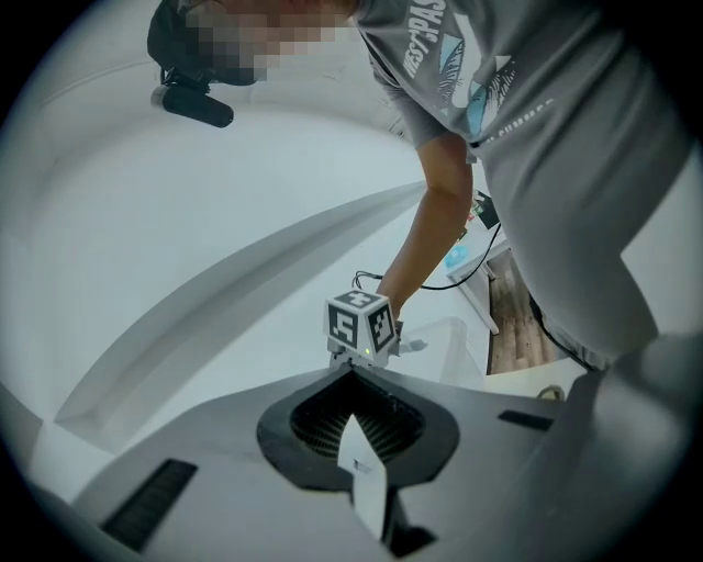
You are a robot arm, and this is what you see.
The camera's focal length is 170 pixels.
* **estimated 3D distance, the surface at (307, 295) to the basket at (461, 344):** 48.2 centimeters
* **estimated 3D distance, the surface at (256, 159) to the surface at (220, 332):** 58.9 centimeters
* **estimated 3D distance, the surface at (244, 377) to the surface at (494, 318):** 182.2 centimeters
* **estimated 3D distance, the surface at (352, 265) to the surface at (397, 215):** 59.2 centimeters
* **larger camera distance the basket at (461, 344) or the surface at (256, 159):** the surface at (256, 159)
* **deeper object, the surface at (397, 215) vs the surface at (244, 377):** the surface at (397, 215)
